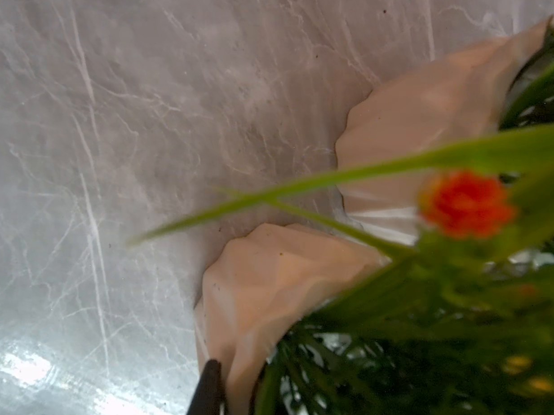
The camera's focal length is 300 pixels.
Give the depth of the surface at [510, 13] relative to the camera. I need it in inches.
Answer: Close to 8.6 in.
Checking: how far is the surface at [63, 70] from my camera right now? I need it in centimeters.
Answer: That's 12.3 cm.
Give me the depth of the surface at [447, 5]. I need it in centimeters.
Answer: Roughly 19.9 cm from the viewpoint.
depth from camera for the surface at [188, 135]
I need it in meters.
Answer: Roughly 0.146 m.
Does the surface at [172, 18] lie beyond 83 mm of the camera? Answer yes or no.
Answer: Yes.
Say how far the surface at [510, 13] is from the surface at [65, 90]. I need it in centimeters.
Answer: They're about 27.3 cm apart.
